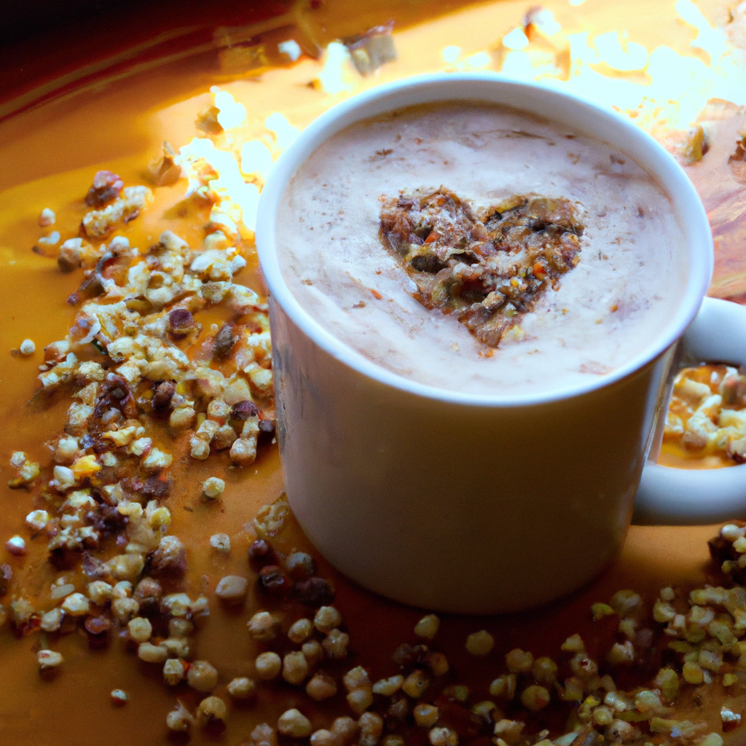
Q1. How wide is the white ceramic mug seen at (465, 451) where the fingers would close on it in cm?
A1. 7.2 centimetres

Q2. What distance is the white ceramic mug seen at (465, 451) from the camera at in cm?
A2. 24.5 centimetres

